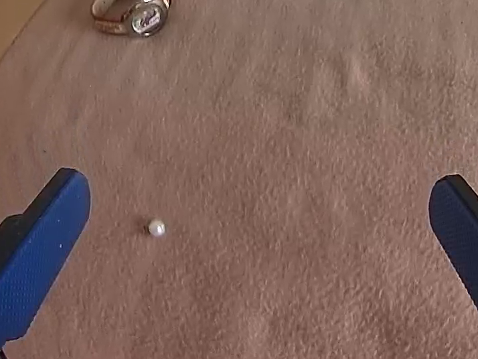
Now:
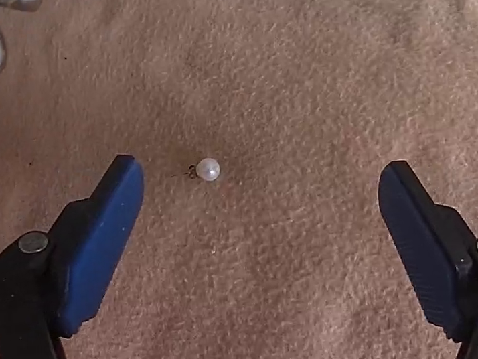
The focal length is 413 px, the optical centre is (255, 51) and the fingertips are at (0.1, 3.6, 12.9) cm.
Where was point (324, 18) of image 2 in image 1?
[234, 106]
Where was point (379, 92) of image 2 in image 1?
[275, 161]
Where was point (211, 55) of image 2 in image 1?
[152, 143]
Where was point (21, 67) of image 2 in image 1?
[11, 161]
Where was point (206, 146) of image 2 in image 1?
[154, 211]
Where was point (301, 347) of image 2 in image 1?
[235, 348]
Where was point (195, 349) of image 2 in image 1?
[161, 355]
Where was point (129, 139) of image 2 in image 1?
[99, 210]
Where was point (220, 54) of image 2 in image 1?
[158, 142]
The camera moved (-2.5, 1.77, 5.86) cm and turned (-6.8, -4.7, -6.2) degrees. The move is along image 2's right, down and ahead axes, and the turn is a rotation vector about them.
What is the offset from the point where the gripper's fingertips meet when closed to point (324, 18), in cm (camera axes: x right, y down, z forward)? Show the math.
Match in image 1: (234, 106)
Lens distortion: small
Corrected for the turn = (234, 106) rotated by (6.8, 4.7, 6.2) degrees = (265, 56)
Parallax in x = 265 − 324 = -59 px
Pixels from centre = 265 − 255 = 10 px
Depth = (focal length × move right − pixels from centre × move ahead) / parallax = (413 × (-2.5) − 10 × 5.86) / (-59) = (-1032.5 − 58.6) / (-59) = -1091.1 / (-59) = 18.5 cm
Right of the camera = (x − centre x) × depth / focal length = (324 − 255) × 18.5 / 413 = 3.1 cm
Down from the camera = (y − centre y) × depth / focal length = (18 − 51) × 18.5 / 413 = -1.5 cm
From the fingertips = (right, down, depth) − fingertips = (3.1, -1.5, 18.5) − (0.1, 3.6, 12.9) = (3.0, -5.1, 5.6) cm
Between the fingers? no
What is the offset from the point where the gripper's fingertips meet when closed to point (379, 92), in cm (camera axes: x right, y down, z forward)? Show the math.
Match in image 1: (275, 161)
Lens distortion: small
Corrected for the turn = (275, 161) rotated by (6.8, 4.7, 6.2) degrees = (299, 114)
Parallax in x = 299 − 379 = -80 px
Pixels from centre = 299 − 255 = 44 px
Depth = (focal length × move right − pixels from centre × move ahead) / parallax = (413 × (-2.5) − 44 × 5.86) / (-80) = (-1032.5 − 257.84) / (-80) = -1290.34 / (-80) = 16.1 cm
Right of the camera ≈ 5.0 cm
Down from the camera ≈ 1.7 cm
From the fingertips = (right, down, depth) − fingertips = (5.0, 1.7, 16.1) − (0.1, 3.6, 12.9) = (4.9, -1.9, 3.2) cm
Between the fingers? no
